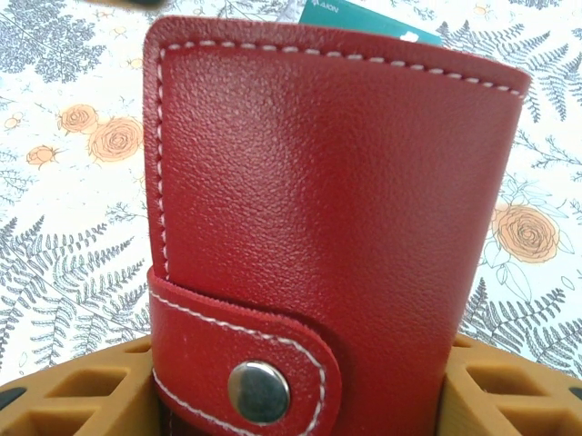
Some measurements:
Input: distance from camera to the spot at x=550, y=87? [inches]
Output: 10.8 in
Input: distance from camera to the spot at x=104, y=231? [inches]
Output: 9.3 in
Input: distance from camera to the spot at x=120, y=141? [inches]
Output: 10.5 in
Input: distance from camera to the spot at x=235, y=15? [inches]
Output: 12.6 in
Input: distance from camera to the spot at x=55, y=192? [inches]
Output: 9.9 in
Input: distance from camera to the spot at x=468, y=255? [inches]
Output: 2.3 in
